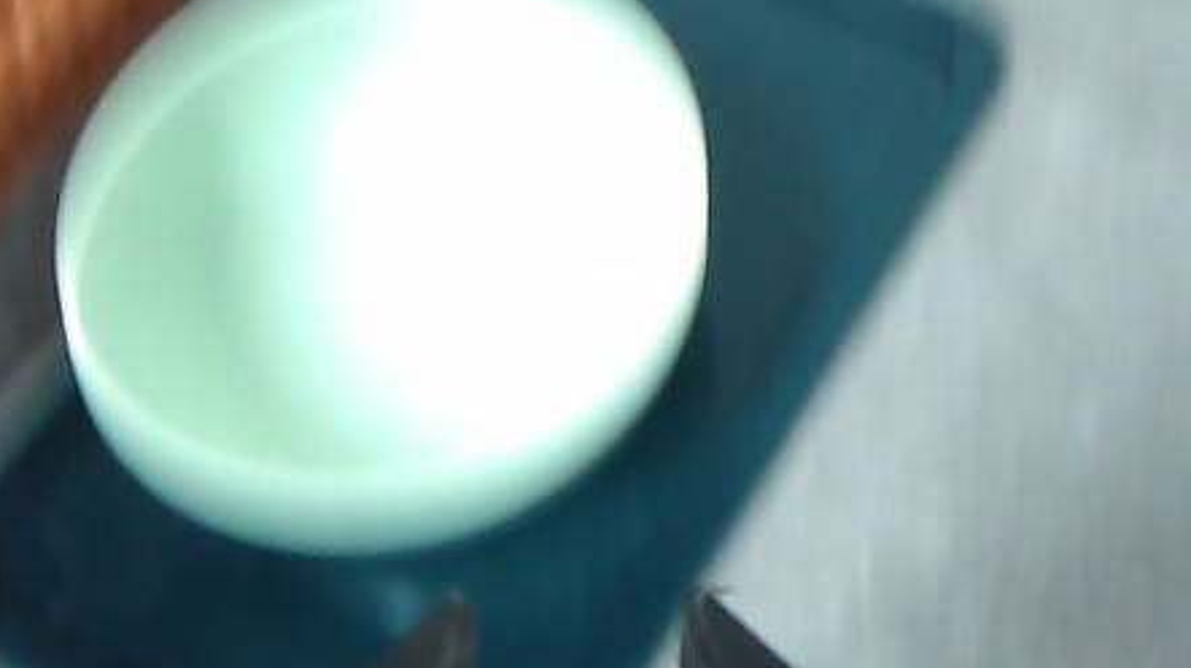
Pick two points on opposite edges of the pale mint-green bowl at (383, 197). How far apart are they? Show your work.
Physical size ~ 12.7 cm
Edges: (57, 241), (704, 241)
Size in pixels = 704 - 57 = 647 px
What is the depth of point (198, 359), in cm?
26.0
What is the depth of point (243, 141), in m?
0.268
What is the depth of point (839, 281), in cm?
28.7
